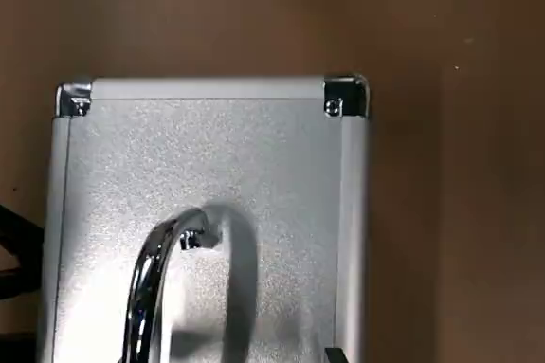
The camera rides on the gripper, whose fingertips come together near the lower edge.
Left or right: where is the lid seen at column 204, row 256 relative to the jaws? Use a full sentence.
In the photo, the lid seen at column 204, row 256 is found to the left of the gripper.
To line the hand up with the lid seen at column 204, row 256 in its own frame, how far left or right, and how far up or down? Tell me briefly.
Shift 0.6 inches left and 1.6 inches up.
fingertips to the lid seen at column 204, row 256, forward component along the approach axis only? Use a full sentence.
Moving straight along its axis, the tool tip reaches the level of the lid seen at column 204, row 256 after 0.7 inches.
